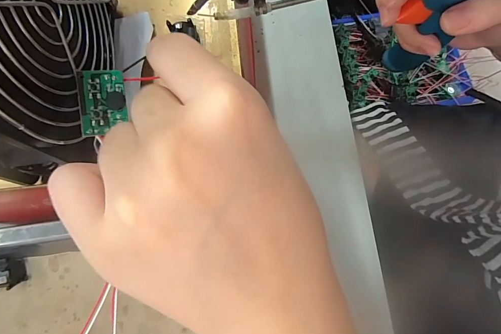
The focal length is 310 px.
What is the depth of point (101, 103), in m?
0.136
